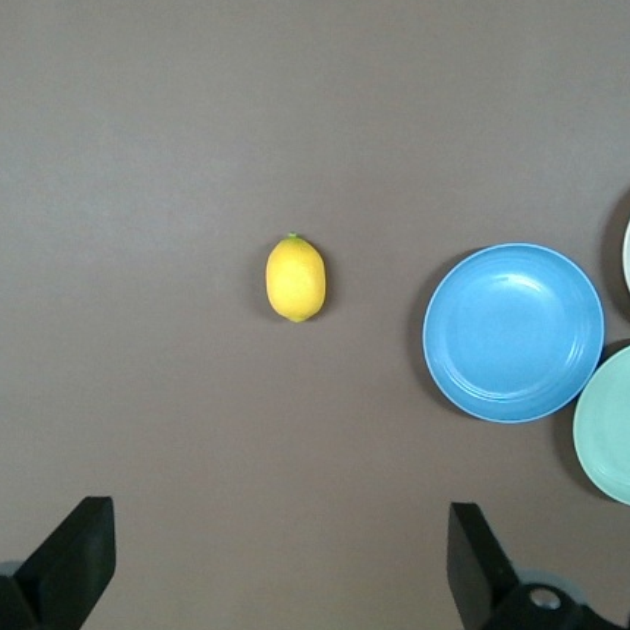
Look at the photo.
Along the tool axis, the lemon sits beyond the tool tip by 42.1 cm.
